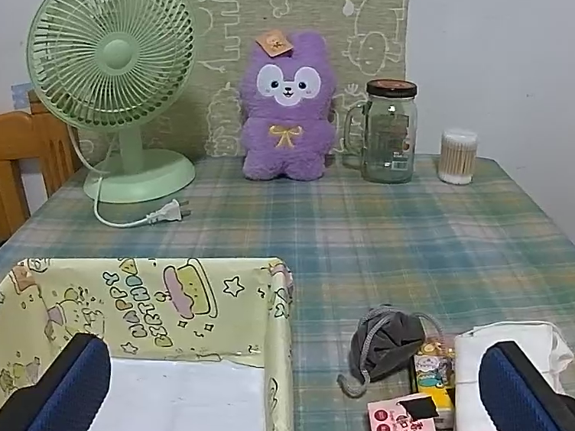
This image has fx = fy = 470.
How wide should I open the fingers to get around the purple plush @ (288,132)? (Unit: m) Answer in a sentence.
From the image, the width of the purple plush @ (288,132) is estimated at 0.13 m.

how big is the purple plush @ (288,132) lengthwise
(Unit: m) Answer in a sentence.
Judging from the image, the purple plush @ (288,132) is about 0.18 m long.

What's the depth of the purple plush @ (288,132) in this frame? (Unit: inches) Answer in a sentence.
The purple plush @ (288,132) is at a depth of 26 in.

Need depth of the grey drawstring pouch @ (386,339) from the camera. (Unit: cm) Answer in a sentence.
The range from the camera to the grey drawstring pouch @ (386,339) is 32 cm.

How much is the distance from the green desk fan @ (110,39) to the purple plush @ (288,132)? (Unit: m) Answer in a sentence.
The segment joining the green desk fan @ (110,39) and the purple plush @ (288,132) has a length of 0.28 m.

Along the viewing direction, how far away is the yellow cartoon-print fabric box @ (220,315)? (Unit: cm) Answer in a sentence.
The distance from the camera to the yellow cartoon-print fabric box @ (220,315) is 32 cm.

